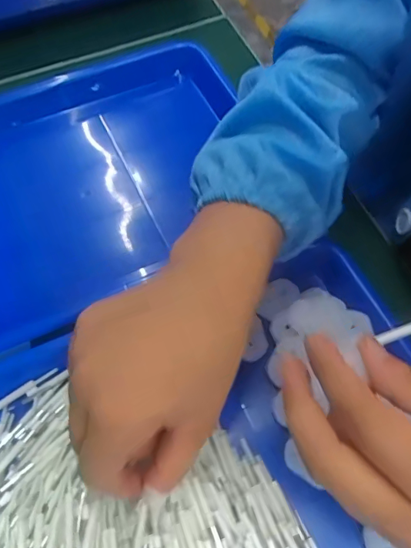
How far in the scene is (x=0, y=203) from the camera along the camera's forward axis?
41.6cm

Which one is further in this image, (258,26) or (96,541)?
(258,26)

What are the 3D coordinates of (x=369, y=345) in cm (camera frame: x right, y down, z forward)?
(7.7, 3.4, 22.2)

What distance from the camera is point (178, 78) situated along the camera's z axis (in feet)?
1.580

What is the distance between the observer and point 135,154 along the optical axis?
44.2 centimetres

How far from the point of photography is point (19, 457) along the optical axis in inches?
11.35

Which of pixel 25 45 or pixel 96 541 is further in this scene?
pixel 25 45

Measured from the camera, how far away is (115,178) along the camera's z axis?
42.2cm

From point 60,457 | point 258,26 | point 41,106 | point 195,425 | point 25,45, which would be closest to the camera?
point 195,425

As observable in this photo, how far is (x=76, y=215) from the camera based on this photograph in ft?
1.339

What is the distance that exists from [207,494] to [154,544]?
42mm

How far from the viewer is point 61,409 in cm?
30.8

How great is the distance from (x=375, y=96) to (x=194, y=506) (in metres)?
0.287

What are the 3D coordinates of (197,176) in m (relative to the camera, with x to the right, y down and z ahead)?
(-0.006, -0.061, 0.301)

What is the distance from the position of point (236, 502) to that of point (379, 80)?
0.283 m

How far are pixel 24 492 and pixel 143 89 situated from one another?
38.2 centimetres

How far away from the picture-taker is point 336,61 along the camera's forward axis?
0.307 m

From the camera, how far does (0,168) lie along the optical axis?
1.417 ft

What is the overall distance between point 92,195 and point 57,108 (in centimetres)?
10.7

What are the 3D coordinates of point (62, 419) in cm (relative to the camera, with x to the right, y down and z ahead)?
(-9.4, 9.6, 29.9)

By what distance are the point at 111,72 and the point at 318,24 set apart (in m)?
0.227

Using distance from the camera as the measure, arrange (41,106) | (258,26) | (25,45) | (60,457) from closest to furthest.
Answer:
(60,457) < (41,106) < (25,45) < (258,26)

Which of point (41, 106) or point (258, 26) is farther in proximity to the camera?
point (258, 26)
